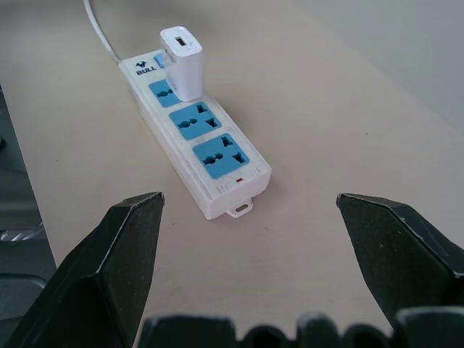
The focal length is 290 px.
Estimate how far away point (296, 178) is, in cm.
25.9
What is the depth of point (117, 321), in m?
0.064
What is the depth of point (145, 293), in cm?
8.2
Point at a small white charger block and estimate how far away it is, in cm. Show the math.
Location: (183, 54)
Edge pixels: (179, 26), (189, 100)
Size in pixels = √((189 − 179)² + (100 − 26)²) = 75 px
Physical size ≈ 5.9 cm
Depth = focal length × physical size / size in pixels = 290 × 5.9 / 75 = 22.8 cm
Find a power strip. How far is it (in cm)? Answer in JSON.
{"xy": [221, 168], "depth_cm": 21.6}
